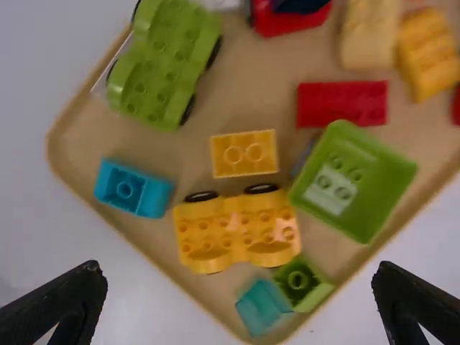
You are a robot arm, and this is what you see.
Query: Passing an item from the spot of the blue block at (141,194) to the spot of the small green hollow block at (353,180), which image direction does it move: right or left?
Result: Right
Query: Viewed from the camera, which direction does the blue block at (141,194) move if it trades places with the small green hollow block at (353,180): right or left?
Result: Right
